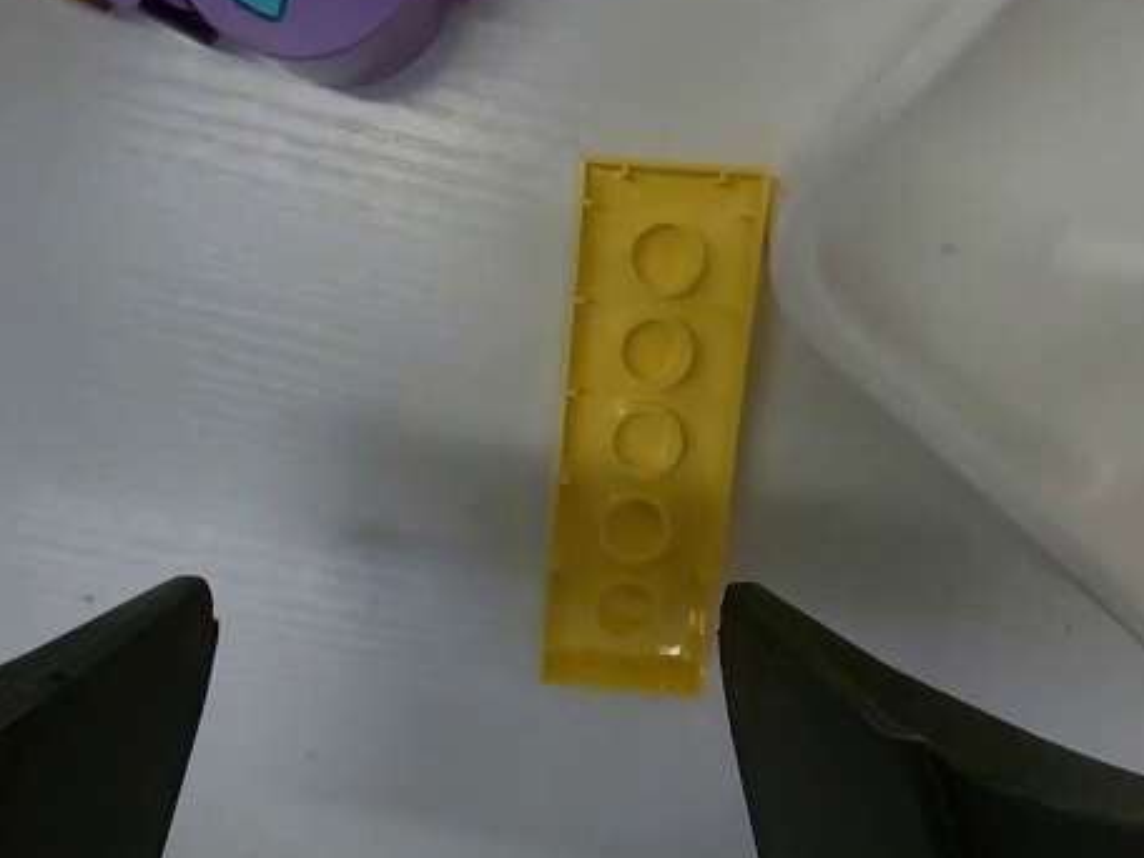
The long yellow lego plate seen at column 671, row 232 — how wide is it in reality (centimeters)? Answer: 3.0 cm.
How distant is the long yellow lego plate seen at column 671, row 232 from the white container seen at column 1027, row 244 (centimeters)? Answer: 6.2 cm.
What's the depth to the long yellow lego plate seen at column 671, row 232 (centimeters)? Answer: 16.6 cm.
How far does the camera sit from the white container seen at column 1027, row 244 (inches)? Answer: 6.6 in.
